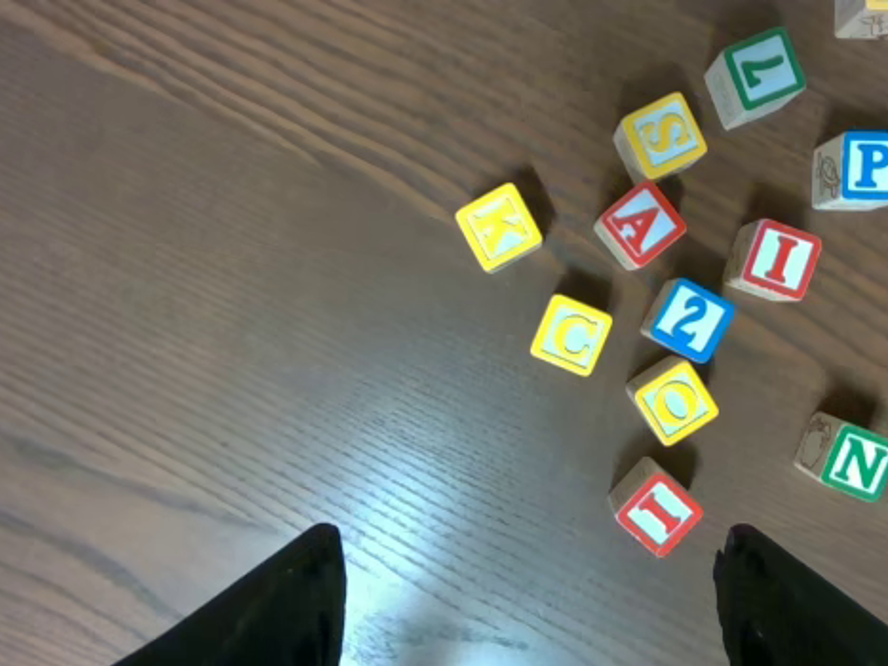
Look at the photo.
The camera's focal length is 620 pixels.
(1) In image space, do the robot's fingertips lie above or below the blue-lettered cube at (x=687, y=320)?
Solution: below
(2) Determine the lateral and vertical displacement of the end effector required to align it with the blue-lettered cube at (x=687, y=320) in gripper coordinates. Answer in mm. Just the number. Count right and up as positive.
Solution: (73, -41)
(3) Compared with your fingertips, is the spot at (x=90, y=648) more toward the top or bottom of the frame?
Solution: bottom
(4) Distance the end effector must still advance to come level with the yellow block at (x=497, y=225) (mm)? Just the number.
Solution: 200
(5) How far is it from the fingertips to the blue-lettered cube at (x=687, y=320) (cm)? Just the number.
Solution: 20.1
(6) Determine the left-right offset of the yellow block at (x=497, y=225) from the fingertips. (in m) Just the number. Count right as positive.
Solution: -0.012
